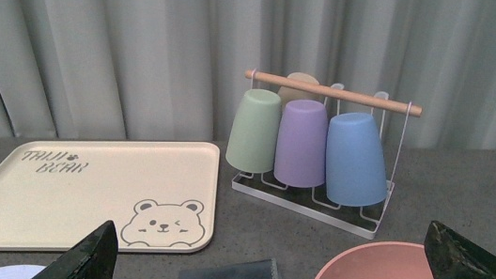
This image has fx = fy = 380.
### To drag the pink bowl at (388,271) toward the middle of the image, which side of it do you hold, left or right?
left

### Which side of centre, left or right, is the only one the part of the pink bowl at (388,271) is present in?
right

